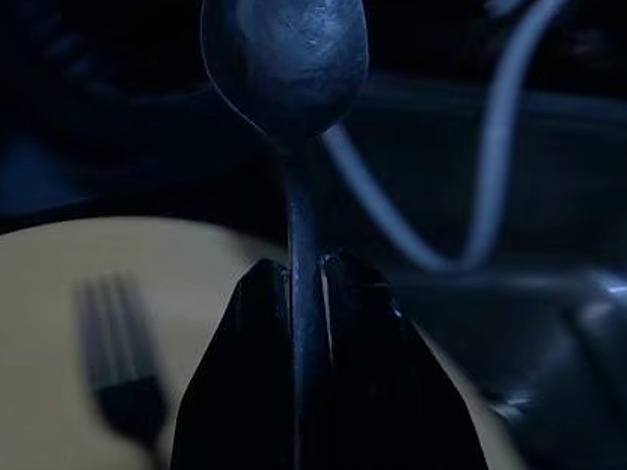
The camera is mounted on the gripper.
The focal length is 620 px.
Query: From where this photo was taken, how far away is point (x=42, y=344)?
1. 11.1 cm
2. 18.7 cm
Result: 2.
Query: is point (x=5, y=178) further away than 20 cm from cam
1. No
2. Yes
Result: 2.
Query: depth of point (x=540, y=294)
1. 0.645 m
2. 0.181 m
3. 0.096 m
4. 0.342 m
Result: 1.
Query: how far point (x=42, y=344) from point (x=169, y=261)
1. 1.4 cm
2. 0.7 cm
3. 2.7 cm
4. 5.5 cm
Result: 4.
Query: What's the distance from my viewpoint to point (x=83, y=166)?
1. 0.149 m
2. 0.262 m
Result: 2.
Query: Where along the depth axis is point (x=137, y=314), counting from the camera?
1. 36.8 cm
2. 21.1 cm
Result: 2.
